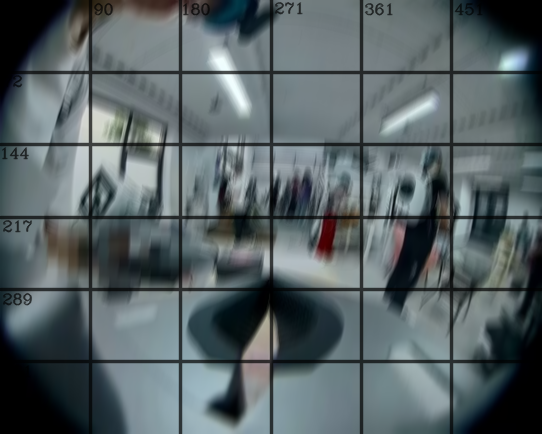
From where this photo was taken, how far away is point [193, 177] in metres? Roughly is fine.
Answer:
2.5 meters
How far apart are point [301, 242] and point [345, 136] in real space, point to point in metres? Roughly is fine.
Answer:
2.9 meters
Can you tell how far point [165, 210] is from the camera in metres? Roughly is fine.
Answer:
2.4 meters
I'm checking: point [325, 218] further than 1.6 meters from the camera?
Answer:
yes
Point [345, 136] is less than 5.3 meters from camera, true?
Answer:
yes
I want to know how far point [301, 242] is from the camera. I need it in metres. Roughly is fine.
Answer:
3.0 meters
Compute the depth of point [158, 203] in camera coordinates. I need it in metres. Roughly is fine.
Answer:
2.3 meters
